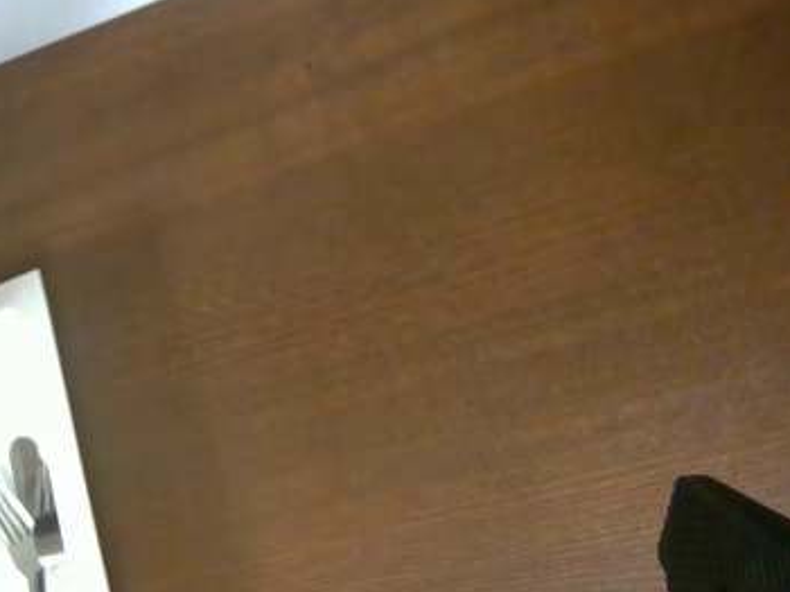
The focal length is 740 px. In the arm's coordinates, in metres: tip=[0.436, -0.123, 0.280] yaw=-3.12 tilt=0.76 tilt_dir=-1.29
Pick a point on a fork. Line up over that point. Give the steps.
Fork: at (12, 523)
Where the gripper would land: (444, 482)
Offset right in the picture ≈ -0.237 m
Offset up in the picture ≈ -0.024 m
Picture right, in the arm's axes = (cos(yaw), sin(yaw)) = (cos(-3.12), sin(-3.12)) = (-1.000, -0.022)
Picture up, in the arm's axes = (-sin(yaw), cos(yaw)) = (0.022, -1.000)
Move = offset right · picture right + offset up · picture up = -0.237 · (-1.000, -0.022) + (-0.024) · (0.022, -1.000) = (0.236, 0.029) m
Goal = tip + move = (0.436, -0.123) + (0.236, 0.029) = (0.672, -0.094) m
Length of the move = √(0.236² + 0.029²) = 0.238 m
Lined up before the move (within 0.02 m)? 0.238 ≥ 0.02, so no
